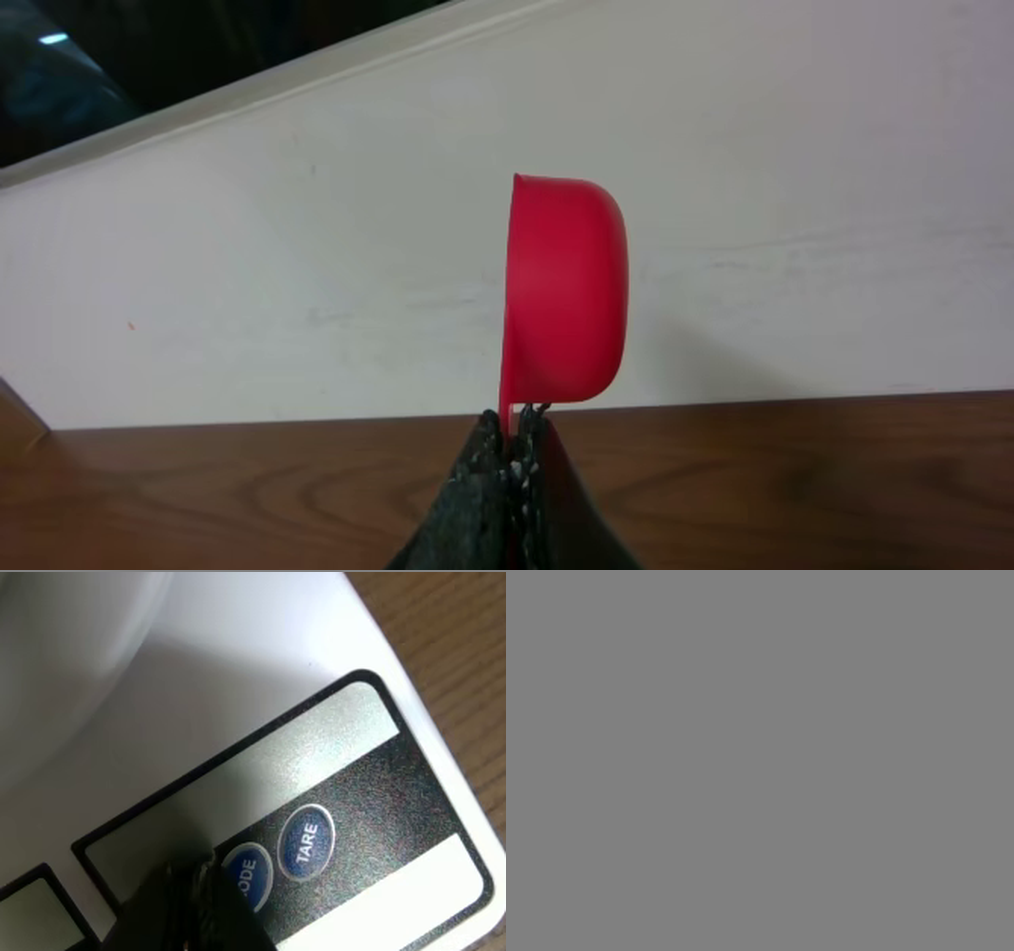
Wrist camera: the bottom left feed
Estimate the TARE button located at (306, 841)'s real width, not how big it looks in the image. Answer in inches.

0.4 inches

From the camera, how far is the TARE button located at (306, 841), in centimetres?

9.7 centimetres

